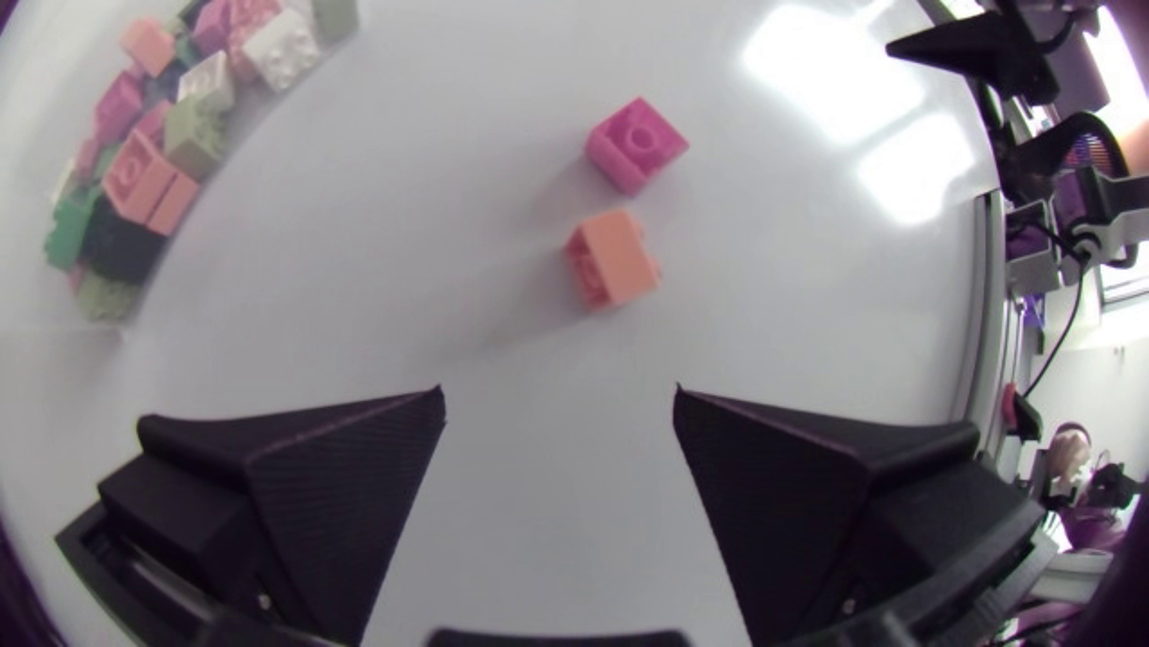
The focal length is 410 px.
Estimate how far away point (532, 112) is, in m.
0.18
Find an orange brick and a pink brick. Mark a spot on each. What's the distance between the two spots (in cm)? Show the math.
Orange brick: pixel (613, 257), depth ≈ 13.8 cm
Pink brick: pixel (640, 142), depth ≈ 16.5 cm
Gap across the image ≈ 5.5 cm
Depth gap = 16.5 - 13.8 = 2.7 cm
Total distance = √(gap across the image² + depth gap²) = √(5.5² + 2.7²) = 6.1 cm
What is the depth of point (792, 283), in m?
0.18
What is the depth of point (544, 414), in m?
0.16
